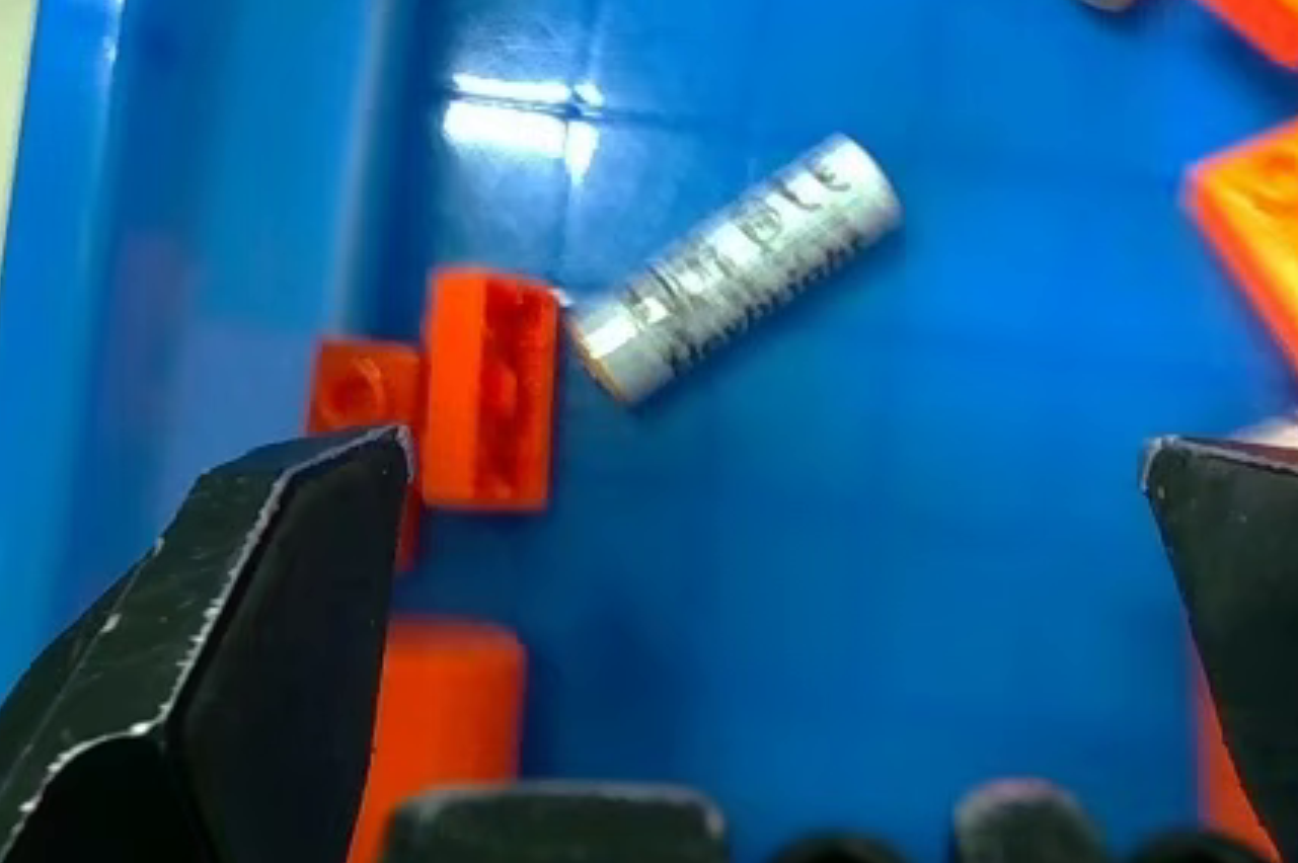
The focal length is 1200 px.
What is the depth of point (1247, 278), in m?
0.150
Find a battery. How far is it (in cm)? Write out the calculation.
Pixel: (810, 220)
Edges: (590, 366), (879, 170)
Apparent size = sqrt((879 - 590)^2 + (366 - 170)^2) = 349 px
Actual size: about 4.2 cm
Depth = focal length * actual size / apparent size = 1200 * 4.2 / 349 = 14.4 cm
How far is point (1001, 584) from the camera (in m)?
0.152
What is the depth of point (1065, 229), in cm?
15.5
